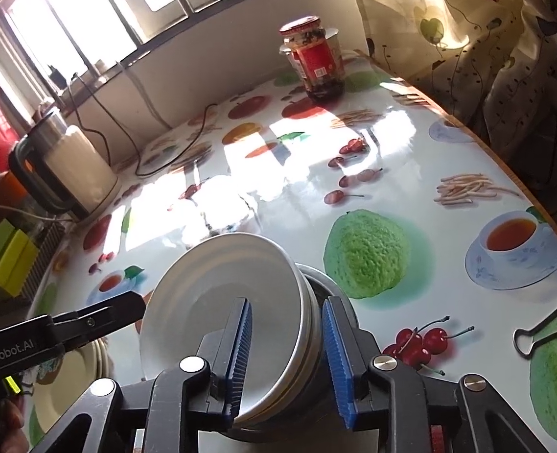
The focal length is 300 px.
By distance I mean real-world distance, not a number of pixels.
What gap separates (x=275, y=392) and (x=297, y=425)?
0.049m

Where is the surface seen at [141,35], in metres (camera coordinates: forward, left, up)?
(0.555, 0.326, 0.450)

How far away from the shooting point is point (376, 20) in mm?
464

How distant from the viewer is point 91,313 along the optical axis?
137 millimetres

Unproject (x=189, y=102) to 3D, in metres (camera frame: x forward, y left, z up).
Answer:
(0.658, 0.215, 0.298)

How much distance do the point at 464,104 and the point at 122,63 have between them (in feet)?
2.409

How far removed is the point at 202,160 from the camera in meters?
0.481

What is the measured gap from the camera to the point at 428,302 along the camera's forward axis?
0.627 ft

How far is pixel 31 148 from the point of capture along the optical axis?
411 mm

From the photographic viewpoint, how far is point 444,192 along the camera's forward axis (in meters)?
0.243

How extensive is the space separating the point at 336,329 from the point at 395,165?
0.789 ft

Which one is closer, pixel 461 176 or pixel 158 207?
pixel 461 176

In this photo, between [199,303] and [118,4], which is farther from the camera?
[118,4]

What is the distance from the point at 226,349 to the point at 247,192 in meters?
0.292

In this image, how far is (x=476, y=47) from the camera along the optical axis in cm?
37.8

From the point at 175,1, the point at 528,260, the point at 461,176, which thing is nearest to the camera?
the point at 528,260

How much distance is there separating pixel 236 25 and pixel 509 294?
2.206 feet

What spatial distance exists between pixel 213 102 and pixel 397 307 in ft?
2.078

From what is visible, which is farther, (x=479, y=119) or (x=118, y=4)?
(x=118, y=4)

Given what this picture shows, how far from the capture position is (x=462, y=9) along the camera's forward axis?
0.360 metres

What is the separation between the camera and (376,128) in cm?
34.6

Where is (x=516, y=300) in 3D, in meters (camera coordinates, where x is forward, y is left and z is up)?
(0.157, -0.166, -0.051)

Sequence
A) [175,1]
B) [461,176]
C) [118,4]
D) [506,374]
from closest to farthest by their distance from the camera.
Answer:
1. [506,374]
2. [461,176]
3. [118,4]
4. [175,1]
